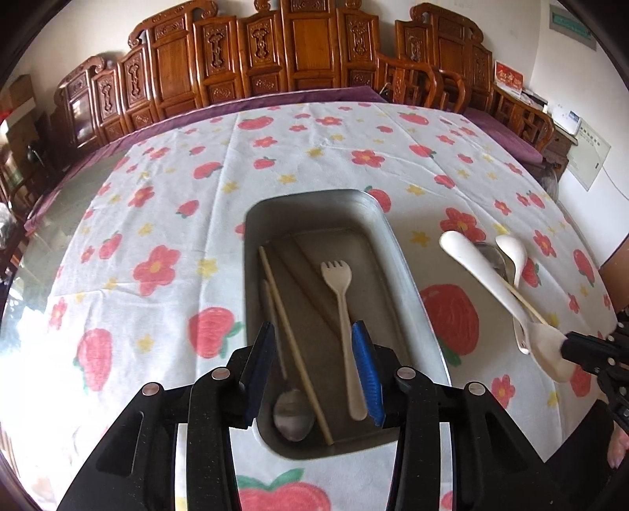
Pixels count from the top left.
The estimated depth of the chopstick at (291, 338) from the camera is 0.193 m.
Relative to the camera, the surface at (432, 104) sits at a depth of 0.604 m.
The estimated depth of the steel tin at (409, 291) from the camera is 0.171 m.
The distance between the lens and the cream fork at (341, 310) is 0.204 m.
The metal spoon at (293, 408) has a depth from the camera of 0.158 m.
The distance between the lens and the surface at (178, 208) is 0.298 m.
